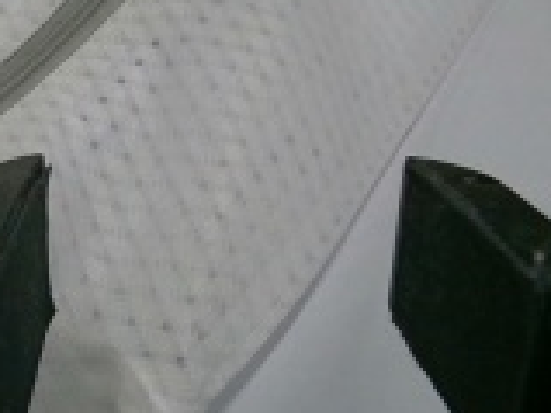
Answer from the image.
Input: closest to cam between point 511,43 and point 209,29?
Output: point 209,29
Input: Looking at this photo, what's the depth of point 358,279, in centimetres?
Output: 18.3
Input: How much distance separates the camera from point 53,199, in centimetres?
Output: 15.8
